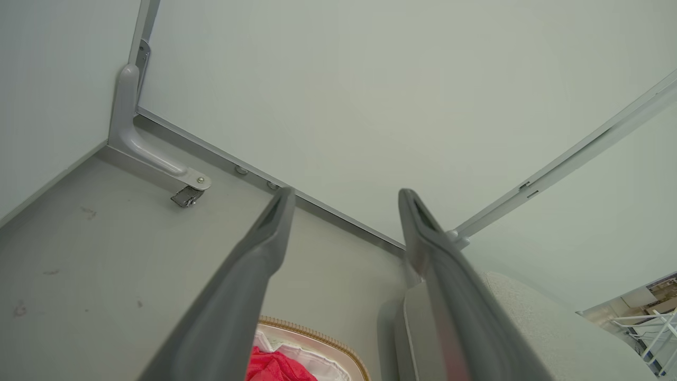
Q: Depth estimate for point (257, 61), please.
a: 11.7 in b: 37.0 in c: 20.8 in d: 6.6 in
A: c: 20.8 in
Q: Could you estimate how far point (323, 263) is from the camera?
a: 13.5 in b: 29.0 in c: 62.2 in
A: b: 29.0 in
Q: How far apart, point to point, are point (494, 26) and point (323, 263)?
a: 44.8 in b: 9.7 in c: 26.9 in d: 16.1 in
A: c: 26.9 in
Q: Please verify whether the lens is less than 19 in from point (445, 118).
a: Yes b: No
A: b: No
Q: What's the z-distance of point (522, 291) from the camera?
a: 39.4 in b: 22.3 in
A: b: 22.3 in
